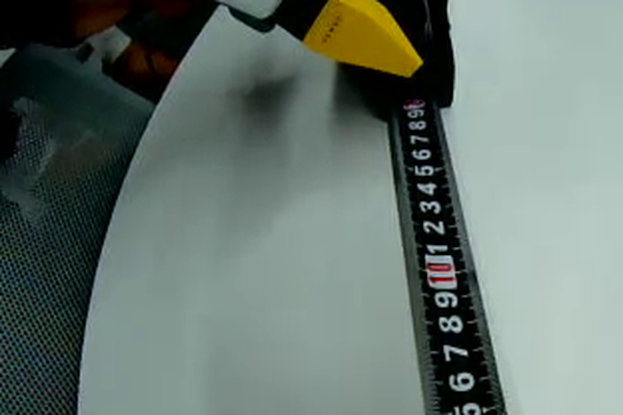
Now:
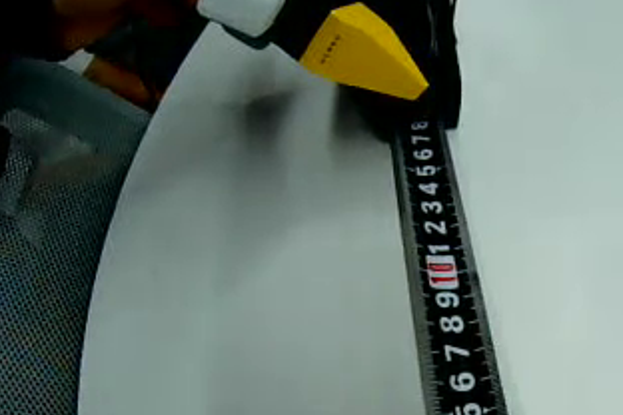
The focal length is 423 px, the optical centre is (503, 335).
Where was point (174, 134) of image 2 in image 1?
[178, 121]
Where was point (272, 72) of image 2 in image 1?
[274, 59]
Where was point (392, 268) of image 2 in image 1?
[388, 242]
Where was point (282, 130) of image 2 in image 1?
[283, 114]
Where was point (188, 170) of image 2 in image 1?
[191, 155]
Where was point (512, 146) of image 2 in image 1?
[506, 128]
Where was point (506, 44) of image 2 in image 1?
[501, 34]
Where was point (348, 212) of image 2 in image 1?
[347, 190]
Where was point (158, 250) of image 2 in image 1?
[161, 231]
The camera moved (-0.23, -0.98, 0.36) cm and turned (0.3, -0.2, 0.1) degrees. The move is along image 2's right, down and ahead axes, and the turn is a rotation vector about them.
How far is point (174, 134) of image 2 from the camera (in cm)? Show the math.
In image 1: (178, 121)
Lens distortion: too large to triangulate
Estimated depth ≈ 18.7 cm
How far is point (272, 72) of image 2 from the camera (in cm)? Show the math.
In image 1: (274, 59)
Lens distortion: too large to triangulate
Estimated depth ≈ 19.7 cm
